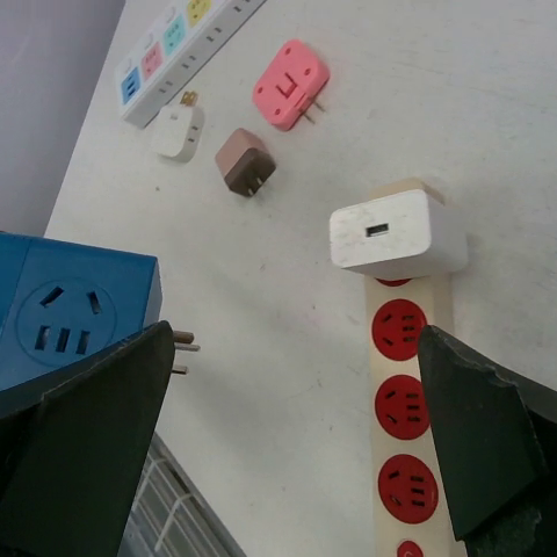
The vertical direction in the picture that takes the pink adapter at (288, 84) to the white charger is down.
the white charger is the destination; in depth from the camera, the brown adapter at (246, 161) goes closer
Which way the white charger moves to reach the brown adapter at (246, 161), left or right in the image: left.
